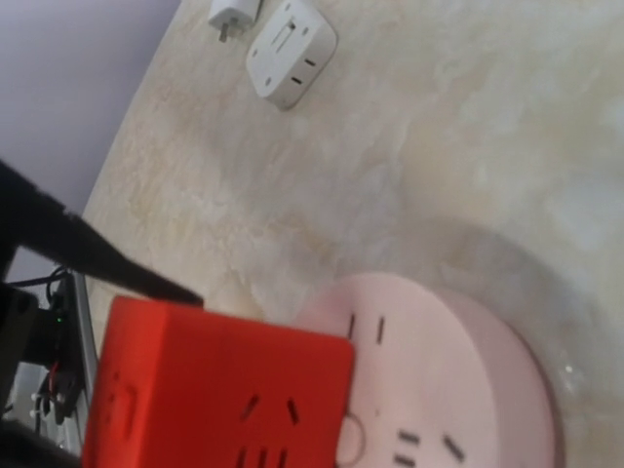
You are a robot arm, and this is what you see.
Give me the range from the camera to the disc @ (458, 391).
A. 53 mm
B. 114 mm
B. 114 mm
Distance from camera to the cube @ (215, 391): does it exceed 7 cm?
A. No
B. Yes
B. Yes
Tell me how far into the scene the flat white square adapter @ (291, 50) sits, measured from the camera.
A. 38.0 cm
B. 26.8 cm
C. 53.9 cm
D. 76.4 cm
B. 26.8 cm
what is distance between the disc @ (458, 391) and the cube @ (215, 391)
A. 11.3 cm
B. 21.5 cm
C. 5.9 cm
C. 5.9 cm
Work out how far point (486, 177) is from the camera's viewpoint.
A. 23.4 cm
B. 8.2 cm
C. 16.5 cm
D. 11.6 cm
C. 16.5 cm
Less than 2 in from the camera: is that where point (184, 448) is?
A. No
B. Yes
A. No
